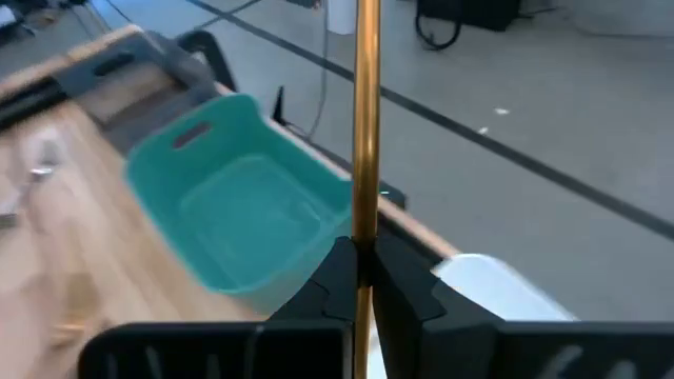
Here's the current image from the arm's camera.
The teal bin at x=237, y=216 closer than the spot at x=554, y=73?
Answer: yes
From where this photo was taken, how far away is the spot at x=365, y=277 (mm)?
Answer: 97 mm
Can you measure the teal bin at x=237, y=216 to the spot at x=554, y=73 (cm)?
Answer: 200.4 cm
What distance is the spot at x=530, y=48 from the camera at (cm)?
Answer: 192.8 cm
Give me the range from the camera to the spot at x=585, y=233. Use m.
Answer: 1.200 m
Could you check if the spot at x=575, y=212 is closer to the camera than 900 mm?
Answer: no
